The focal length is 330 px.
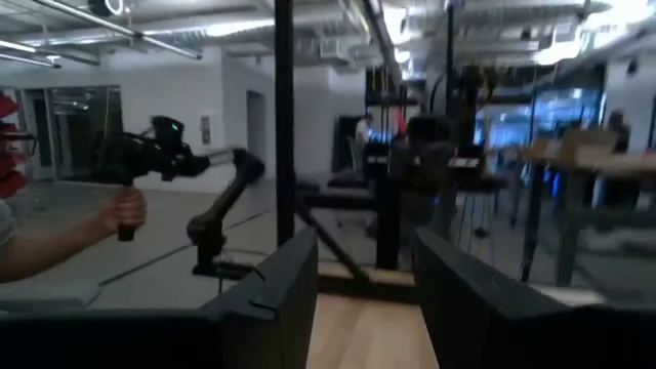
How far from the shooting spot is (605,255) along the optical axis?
2.071 metres

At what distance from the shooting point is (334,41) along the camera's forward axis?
492.1 centimetres

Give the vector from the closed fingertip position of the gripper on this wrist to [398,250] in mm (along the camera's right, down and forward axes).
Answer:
(215, 196, 1008)

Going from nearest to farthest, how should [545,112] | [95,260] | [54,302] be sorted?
1. [54,302]
2. [95,260]
3. [545,112]

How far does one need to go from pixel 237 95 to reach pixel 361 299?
5.185 m

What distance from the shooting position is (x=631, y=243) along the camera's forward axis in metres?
2.072

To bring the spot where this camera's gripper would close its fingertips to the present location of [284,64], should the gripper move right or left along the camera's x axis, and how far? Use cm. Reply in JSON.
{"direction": "left", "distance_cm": 11.4}

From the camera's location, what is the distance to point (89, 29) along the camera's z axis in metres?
4.723

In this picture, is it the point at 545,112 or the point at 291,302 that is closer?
the point at 291,302

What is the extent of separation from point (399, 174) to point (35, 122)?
22.075 feet

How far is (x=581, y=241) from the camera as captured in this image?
2110 millimetres

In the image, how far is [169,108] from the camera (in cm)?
516.6

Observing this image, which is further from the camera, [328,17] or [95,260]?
[328,17]

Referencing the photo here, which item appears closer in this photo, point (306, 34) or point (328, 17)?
point (328, 17)

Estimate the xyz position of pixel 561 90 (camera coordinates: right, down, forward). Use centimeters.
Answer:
(306.3, -127.7, 438.7)

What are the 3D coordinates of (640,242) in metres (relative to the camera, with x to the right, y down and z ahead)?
(1.939, 0.349, 2.068)

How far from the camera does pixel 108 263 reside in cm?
282.8

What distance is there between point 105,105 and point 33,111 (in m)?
1.119

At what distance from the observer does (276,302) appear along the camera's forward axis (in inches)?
2.47

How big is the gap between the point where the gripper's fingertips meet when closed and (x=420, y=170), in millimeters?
438

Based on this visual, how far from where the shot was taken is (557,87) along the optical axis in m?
4.395

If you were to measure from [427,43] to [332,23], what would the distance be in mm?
1295

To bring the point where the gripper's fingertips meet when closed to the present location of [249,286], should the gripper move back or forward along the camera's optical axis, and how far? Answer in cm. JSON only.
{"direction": "back", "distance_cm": 4.0}

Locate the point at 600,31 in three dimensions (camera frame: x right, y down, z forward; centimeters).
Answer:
(335.4, -193.7, 410.9)

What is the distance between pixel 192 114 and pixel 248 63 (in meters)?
1.289

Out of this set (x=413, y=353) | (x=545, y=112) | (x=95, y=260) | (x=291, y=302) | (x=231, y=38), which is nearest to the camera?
(x=291, y=302)

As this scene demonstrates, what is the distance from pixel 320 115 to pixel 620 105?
3.919m
